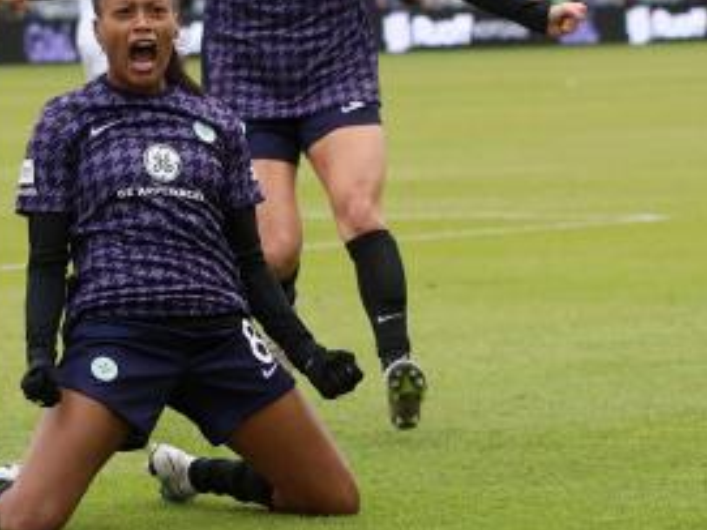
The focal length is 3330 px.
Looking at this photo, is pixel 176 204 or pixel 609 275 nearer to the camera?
pixel 176 204

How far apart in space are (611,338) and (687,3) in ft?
162

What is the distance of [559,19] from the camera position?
35.4 feet

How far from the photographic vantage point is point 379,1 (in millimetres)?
59677

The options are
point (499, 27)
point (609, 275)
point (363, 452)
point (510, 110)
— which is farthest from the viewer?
point (499, 27)

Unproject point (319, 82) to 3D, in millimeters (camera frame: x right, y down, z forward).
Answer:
(-116, -627, 11418)

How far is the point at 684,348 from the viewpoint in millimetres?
13276

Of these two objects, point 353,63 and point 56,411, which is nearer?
point 56,411

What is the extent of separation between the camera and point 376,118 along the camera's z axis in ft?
37.8

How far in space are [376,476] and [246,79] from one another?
1985mm

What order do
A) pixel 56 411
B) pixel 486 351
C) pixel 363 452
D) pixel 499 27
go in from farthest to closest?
pixel 499 27 > pixel 486 351 > pixel 363 452 > pixel 56 411

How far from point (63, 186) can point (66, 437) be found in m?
0.70

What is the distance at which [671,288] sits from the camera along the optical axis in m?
15.8

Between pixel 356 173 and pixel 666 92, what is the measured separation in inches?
1101

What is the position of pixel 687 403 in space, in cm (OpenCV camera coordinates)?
(115, 48, 1155)

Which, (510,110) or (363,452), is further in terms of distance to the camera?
(510,110)

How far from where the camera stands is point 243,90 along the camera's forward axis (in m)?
11.5

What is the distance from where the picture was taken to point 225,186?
9172 mm

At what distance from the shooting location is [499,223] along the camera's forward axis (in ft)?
66.4

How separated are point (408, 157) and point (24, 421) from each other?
1613 cm

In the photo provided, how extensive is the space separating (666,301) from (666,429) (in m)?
4.39

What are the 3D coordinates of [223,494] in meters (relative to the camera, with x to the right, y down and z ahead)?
(-0.37, 0.64, 9.35)

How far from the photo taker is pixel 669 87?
4058cm
